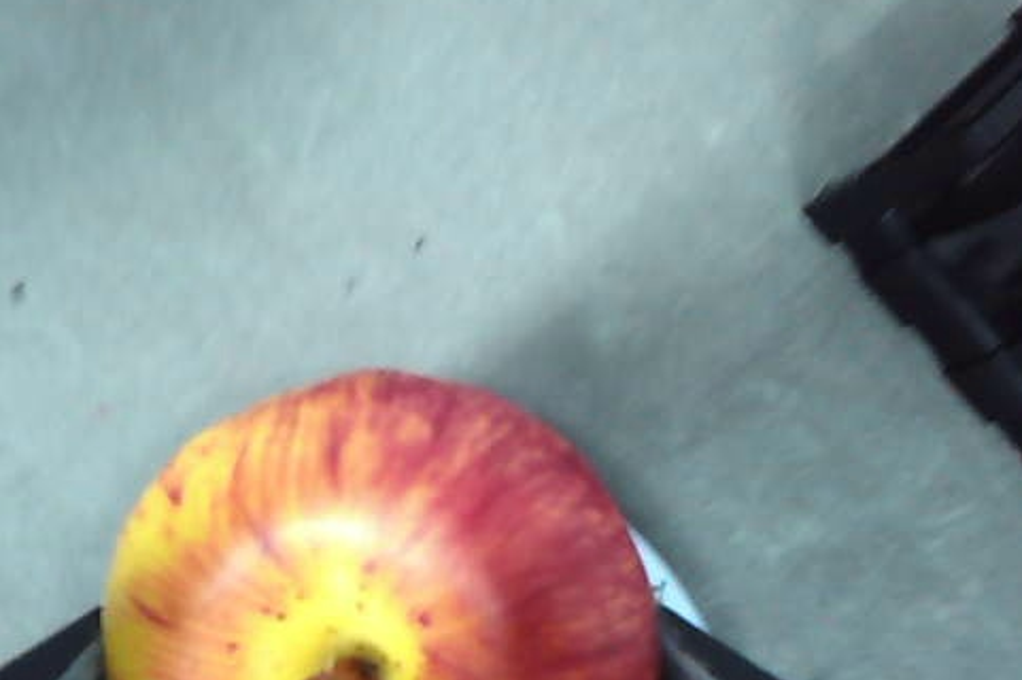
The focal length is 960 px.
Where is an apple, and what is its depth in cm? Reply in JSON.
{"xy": [383, 642], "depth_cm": 10.4}
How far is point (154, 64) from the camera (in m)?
0.292
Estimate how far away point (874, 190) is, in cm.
30.4
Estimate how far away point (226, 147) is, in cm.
29.4
